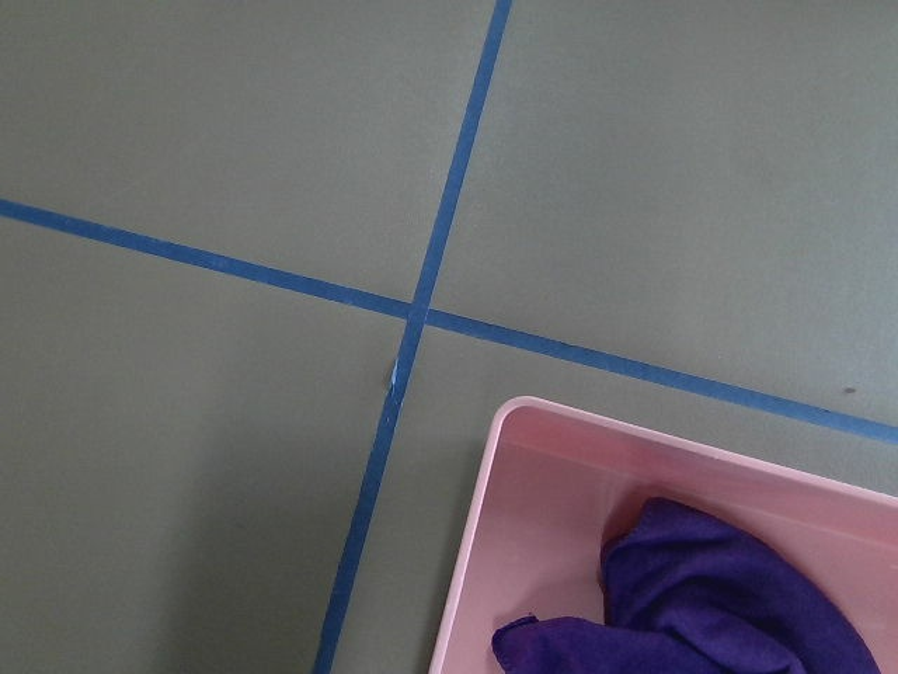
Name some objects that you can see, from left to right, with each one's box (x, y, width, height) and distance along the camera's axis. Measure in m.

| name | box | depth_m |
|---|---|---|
| pink plastic bin | [429, 397, 469, 277] | 0.366 |
| purple cloth | [492, 498, 386, 176] | 0.340 |

